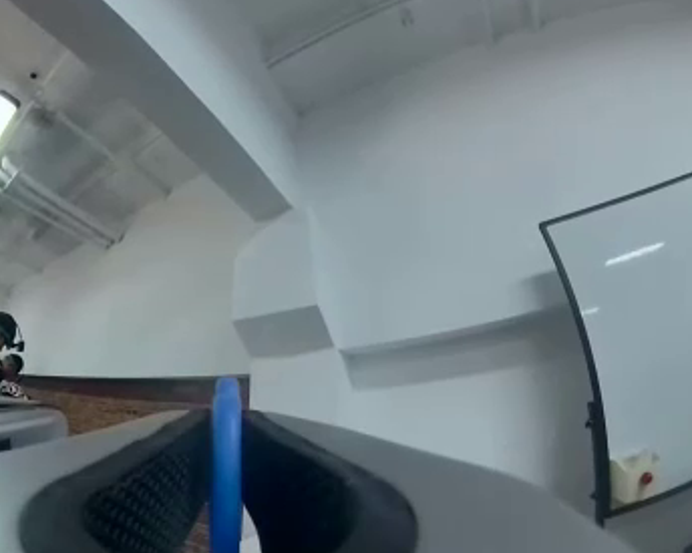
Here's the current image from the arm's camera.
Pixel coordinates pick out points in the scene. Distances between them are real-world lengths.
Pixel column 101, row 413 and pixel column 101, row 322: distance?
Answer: 0.74 m.
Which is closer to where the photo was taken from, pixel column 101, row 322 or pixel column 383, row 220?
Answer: Pixel column 383, row 220.
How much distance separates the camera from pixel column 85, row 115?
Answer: 1.58 m.
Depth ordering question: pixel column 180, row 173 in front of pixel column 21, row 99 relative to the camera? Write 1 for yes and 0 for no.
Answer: 0
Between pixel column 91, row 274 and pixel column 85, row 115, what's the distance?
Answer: 1.58 m.
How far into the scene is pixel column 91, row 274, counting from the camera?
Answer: 2.28 m.
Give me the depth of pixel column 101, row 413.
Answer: 1.67 m.
